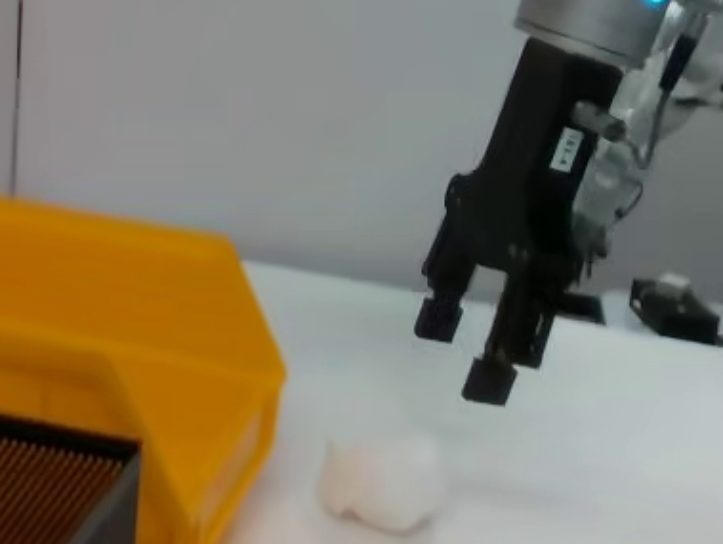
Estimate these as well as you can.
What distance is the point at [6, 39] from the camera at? 82.4 cm
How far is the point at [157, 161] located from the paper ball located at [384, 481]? 41.0 cm
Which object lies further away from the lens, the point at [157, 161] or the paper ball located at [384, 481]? the point at [157, 161]
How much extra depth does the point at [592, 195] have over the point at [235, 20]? 119.4 cm
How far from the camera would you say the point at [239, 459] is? 49.9 cm
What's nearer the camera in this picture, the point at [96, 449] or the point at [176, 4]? the point at [96, 449]
